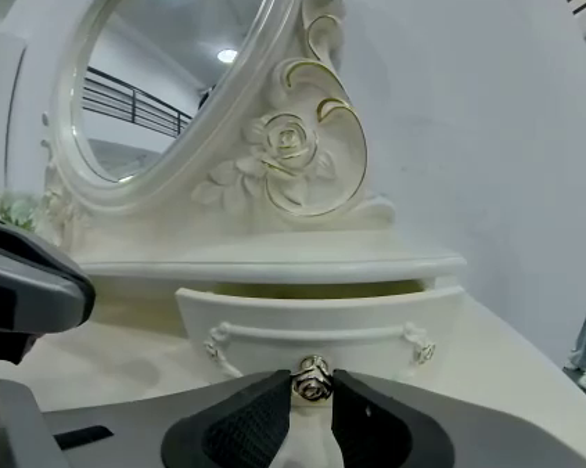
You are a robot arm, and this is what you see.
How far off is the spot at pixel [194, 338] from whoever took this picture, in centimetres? 12.0
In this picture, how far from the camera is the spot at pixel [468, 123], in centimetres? 19.9
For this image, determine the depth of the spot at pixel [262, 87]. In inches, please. 8.5
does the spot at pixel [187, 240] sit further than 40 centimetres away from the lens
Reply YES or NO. NO
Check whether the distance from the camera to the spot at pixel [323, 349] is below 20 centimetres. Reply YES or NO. YES
